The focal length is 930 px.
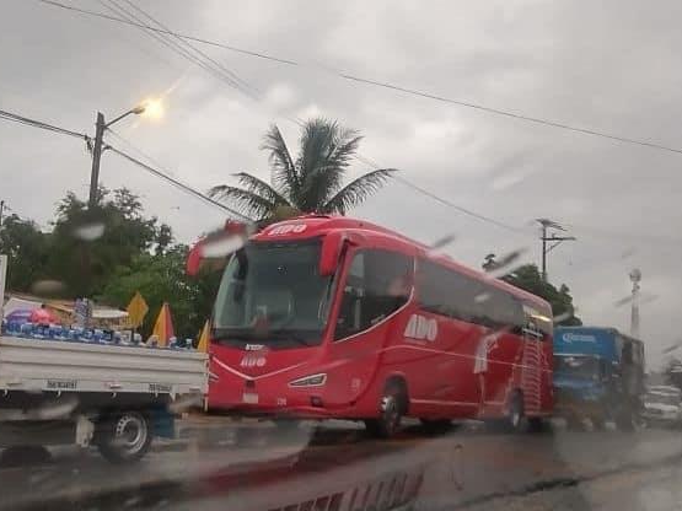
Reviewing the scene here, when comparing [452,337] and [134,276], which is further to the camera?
[134,276]

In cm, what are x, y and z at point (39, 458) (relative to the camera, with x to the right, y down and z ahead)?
(-300, 204, 902)

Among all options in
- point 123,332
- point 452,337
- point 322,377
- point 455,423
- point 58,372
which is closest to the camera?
point 58,372

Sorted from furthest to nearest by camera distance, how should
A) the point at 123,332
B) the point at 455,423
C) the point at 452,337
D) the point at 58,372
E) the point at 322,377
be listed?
the point at 455,423, the point at 452,337, the point at 322,377, the point at 123,332, the point at 58,372

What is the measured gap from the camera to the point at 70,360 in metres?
7.98

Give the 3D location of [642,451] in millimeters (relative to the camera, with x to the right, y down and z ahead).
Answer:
(4844, 3189, 15905)

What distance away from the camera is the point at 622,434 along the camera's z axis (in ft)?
65.8

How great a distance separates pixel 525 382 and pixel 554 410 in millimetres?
2796

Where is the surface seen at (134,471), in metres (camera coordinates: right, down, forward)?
(-1.94, 2.04, 8.61)

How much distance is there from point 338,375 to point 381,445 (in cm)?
138

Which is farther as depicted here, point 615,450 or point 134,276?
point 134,276

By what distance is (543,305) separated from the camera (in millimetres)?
20792

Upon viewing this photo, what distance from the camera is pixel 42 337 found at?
309 inches

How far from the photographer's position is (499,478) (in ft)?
34.4

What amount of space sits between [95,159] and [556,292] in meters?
10.3

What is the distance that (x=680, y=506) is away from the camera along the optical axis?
9615 millimetres

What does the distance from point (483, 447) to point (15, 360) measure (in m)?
8.54

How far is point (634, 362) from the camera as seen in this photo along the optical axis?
20.5 meters

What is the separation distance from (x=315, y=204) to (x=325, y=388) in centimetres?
1211

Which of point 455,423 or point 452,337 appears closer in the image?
point 452,337

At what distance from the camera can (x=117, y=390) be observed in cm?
856

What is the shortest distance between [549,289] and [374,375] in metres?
9.26

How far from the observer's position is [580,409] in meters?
21.8
